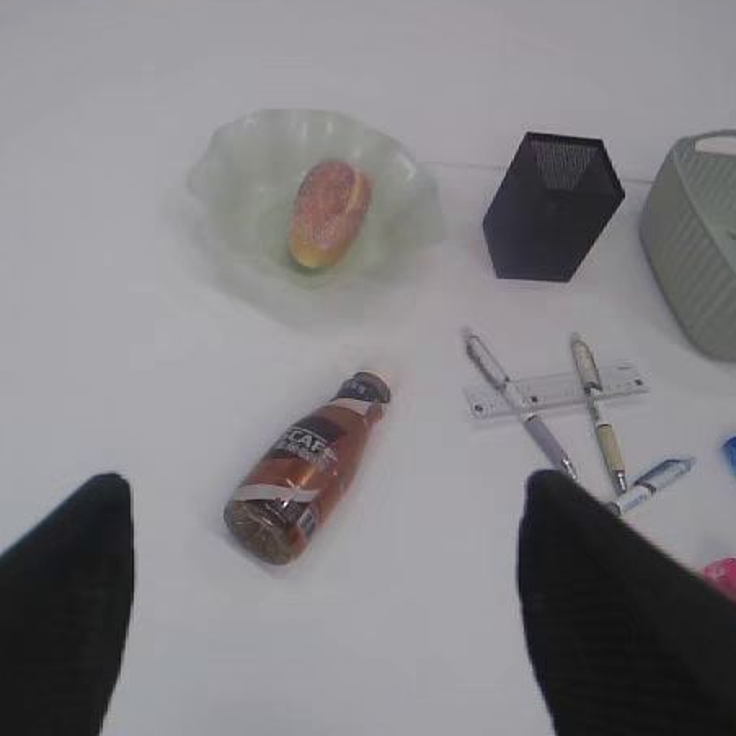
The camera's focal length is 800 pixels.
Tell me if the bottle @ (291, 492) is further right than the fingers. Answer yes or no. Answer: No
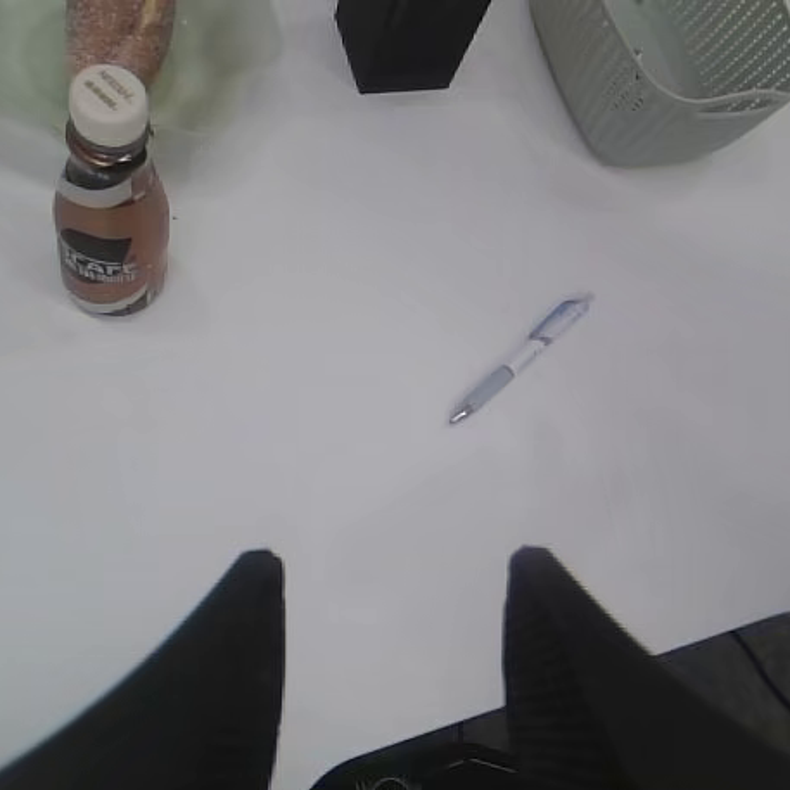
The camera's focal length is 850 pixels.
Tell me if the bottle @ (109, 203) is further right than the fingers. Answer yes or no. Answer: No
